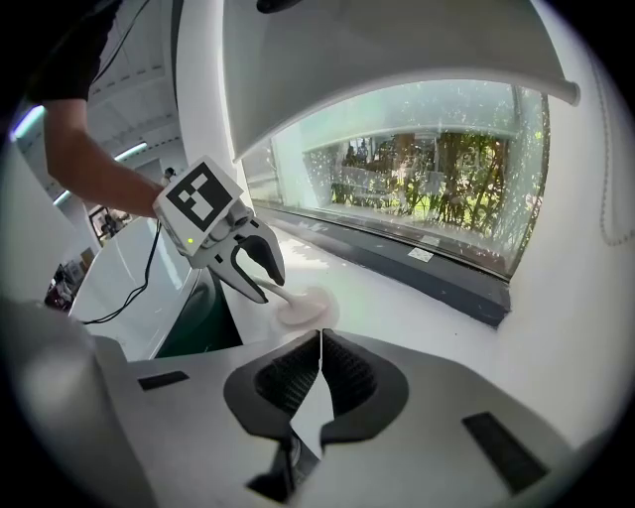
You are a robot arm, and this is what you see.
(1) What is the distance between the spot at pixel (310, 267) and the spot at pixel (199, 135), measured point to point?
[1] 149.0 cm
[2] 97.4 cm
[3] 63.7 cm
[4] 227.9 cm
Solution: 3
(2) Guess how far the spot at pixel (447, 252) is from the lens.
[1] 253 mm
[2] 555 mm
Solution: 1
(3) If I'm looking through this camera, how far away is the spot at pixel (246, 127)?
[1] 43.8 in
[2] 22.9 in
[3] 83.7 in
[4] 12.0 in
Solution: 4
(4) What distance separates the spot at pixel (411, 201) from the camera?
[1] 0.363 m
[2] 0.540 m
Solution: 1
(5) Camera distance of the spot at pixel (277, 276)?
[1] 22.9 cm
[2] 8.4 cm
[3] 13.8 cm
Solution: 1
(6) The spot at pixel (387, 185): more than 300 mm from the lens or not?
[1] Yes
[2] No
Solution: 1
